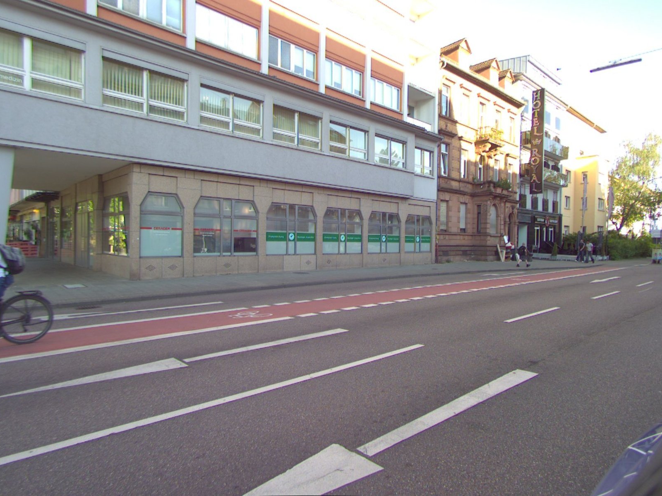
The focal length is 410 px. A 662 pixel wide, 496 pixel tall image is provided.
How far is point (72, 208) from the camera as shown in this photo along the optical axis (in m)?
19.7

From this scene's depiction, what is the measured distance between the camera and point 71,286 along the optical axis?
12.0 metres

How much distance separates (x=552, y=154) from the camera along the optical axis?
1613 inches

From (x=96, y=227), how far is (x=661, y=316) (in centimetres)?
1861

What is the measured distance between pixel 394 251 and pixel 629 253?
1320 inches

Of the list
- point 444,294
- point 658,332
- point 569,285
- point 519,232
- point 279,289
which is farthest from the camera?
point 519,232

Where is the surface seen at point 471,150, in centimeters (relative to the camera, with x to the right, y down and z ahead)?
(1019, -683, 3042)

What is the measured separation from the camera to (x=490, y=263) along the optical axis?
90.1ft

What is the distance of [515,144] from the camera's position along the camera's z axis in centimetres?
3559

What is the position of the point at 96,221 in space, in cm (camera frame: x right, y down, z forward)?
(-986, -106, 1679)

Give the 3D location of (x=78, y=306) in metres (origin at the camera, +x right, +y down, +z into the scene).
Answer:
(-6.29, 1.41, 9.94)

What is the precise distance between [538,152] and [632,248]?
18.3m

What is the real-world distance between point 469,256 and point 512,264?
3.34 metres

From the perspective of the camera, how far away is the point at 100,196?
54.5 ft

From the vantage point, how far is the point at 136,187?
14.0m

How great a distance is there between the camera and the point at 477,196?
3078 cm

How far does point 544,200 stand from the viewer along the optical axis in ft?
132

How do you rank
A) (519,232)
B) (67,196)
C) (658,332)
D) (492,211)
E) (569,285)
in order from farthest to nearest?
(519,232)
(492,211)
(67,196)
(569,285)
(658,332)

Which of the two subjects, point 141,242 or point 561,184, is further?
point 561,184

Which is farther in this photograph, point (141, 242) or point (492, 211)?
point (492, 211)

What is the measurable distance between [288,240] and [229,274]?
11.8 ft

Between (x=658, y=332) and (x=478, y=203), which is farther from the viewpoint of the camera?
(x=478, y=203)

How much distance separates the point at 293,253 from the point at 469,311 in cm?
1099
